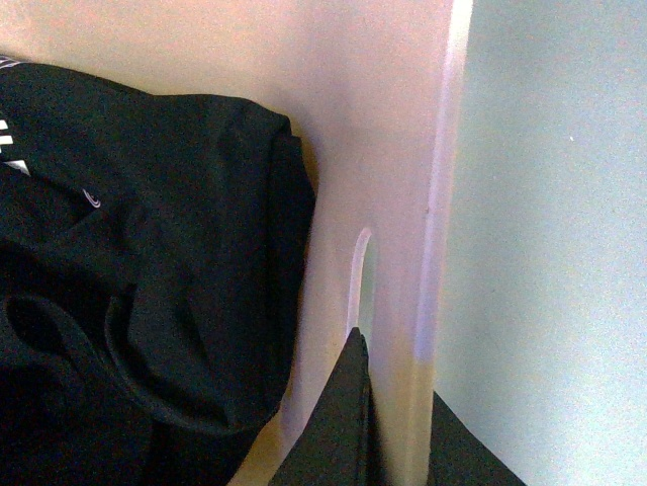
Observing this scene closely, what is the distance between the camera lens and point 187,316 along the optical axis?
0.177m

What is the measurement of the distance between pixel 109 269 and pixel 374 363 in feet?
0.555

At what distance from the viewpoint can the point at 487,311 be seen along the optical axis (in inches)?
12.16

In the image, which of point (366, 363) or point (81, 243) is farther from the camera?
point (81, 243)

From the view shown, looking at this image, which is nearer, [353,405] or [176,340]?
[353,405]

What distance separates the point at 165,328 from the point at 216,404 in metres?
0.040

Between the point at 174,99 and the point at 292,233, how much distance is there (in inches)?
3.31

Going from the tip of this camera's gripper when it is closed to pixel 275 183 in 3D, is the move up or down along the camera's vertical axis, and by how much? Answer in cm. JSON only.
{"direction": "up", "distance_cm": 5.2}

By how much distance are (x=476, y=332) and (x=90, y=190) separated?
10.80 inches

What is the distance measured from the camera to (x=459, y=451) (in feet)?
0.204

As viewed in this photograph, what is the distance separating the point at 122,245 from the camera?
0.656 feet

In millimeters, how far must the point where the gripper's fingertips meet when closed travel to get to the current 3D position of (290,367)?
96

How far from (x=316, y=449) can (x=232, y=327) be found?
0.378 feet

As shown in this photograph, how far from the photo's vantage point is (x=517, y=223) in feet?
1.025

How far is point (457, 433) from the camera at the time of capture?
0.213 ft

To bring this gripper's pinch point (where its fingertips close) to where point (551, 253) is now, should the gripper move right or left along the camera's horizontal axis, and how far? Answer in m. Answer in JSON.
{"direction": "right", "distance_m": 0.171}

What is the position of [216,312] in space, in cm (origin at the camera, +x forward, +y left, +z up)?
(17.2, 4.6, -2.8)

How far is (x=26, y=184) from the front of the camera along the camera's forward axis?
8.23 inches

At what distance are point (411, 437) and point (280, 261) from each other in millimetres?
126

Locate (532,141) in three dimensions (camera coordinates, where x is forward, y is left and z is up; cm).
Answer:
(31.3, -16.3, 8.3)

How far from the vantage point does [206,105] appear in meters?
0.186

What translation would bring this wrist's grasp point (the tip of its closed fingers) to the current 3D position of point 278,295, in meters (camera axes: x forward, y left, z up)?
(0.084, 0.029, 0.001)

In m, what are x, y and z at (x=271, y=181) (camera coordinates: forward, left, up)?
(0.184, 0.024, 0.030)

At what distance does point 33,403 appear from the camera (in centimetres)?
20.2
